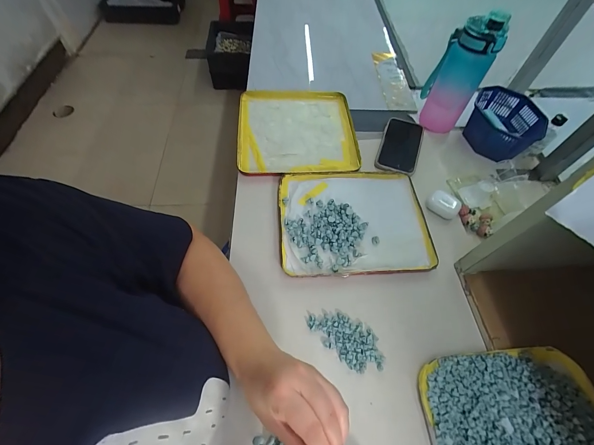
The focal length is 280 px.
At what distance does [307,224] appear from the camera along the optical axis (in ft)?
1.577

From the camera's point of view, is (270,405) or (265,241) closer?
(270,405)

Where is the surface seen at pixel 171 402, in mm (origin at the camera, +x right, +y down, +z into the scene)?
(-108, 156, 243)

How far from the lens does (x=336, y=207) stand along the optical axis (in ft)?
1.629

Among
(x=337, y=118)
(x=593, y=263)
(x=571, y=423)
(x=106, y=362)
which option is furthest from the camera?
(x=337, y=118)

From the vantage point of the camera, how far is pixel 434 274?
0.444m

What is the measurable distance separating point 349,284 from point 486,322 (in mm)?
198

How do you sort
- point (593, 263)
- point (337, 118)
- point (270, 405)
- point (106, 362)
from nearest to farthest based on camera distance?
point (106, 362)
point (270, 405)
point (593, 263)
point (337, 118)

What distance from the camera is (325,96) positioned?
26.45 inches

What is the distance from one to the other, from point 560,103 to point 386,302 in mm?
791

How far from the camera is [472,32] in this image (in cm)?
50.3

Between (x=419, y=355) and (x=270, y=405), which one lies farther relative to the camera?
(x=419, y=355)

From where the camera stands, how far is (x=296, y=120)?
0.632 metres

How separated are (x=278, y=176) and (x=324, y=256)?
181 mm

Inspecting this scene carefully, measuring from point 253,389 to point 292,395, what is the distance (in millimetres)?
50

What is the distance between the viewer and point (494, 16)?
481 millimetres

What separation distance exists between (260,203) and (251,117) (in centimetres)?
25.4

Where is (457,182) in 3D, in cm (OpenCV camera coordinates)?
(31.5, -7.8, 55.3)

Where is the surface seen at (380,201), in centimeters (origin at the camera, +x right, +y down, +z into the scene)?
(15.4, -3.9, 51.7)

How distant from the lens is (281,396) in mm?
242

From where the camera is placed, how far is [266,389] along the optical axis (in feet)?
0.827

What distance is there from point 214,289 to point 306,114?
46.8cm
